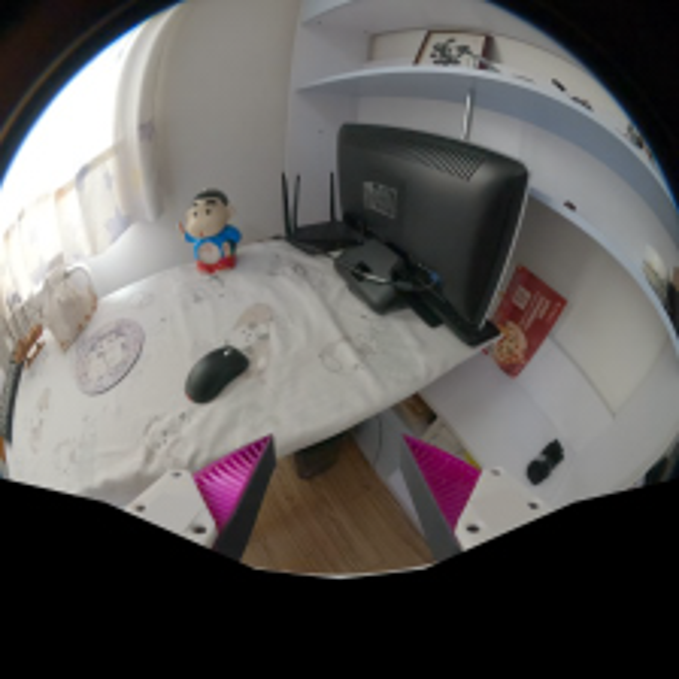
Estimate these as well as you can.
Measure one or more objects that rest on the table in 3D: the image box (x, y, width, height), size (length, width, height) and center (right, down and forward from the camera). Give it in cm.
black computer mouse: [185, 346, 64, 57], [11.7, 6.2, 2.8], [-21.1, 6.0, 41.2] cm

